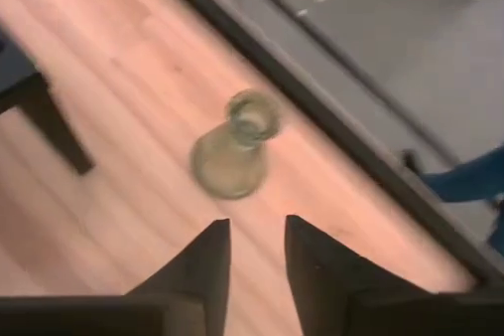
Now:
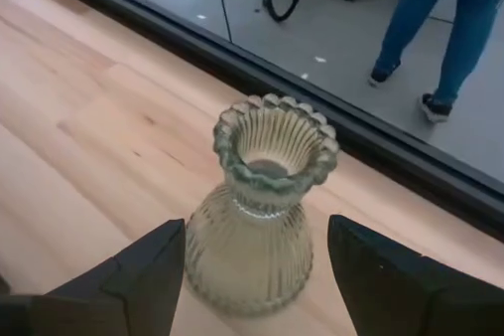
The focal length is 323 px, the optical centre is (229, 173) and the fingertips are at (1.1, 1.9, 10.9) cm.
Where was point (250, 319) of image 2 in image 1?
[224, 199]
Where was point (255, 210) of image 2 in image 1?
[240, 143]
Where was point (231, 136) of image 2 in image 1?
[238, 105]
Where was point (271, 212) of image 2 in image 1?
[247, 146]
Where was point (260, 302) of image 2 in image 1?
[232, 192]
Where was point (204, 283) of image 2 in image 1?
[204, 176]
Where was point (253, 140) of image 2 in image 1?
[246, 113]
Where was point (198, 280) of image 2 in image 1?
[201, 174]
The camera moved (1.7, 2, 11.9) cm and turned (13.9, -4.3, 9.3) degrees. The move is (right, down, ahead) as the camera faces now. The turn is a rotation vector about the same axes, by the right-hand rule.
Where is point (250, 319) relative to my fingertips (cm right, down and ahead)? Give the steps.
Same point in image 1: (224, 199)
Lens distortion: small
Corrected for the turn = (224, 199) rotated by (-13.9, 4.3, -9.3) degrees = (260, 279)
Parallax in y = 279 - 319 = -40 px
Pixels from centre = 279 - 173 = 106 px
Depth = (focal length * move down - pixels from centre * move ahead) / parallax = (323 * 2 - 106 * 11.9) / (-40) = (646 - 1261.4) / (-40) = -615.4 / (-40) = 15.4 cm
Right of the camera = (x - centre x) * depth / focal length = (250 - 229) * 15.4 / 323 = 1.0 cm
Down from the camera = (y - centre y) * depth / focal length = (319 - 173) * 15.4 / 323 = 7.0 cm
From the fingertips = (right, down, depth) - fingertips = (1.0, 7.0, 15.4) - (1.1, 1.9, 10.9) = (-0.1, 5.1, 4.5) cm
Between the fingers? no
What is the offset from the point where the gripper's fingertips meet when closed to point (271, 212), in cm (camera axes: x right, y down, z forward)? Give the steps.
Same point in image 1: (247, 146)
Lens distortion: small
Corrected for the turn = (247, 146) rotated by (-13.9, 4.3, -9.3) degrees = (273, 220)
Parallax in y = 220 - 212 = 8 px, too small to triangulate
Depth by eye: about 11.4 cm
Right of the camera = (x - centre x) * depth / focal length = (271 - 229) * 11.4 / 323 = 1.5 cm
Down from the camera = (y - centre y) * depth / focal length = (212 - 173) * 11.4 / 323 = 1.4 cm
From the fingertips = (right, down, depth) - fingertips = (1.5, 1.4, 11.4) - (1.1, 1.9, 10.9) = (0.4, -0.5, 0.5) cm
Between the fingers? maybe
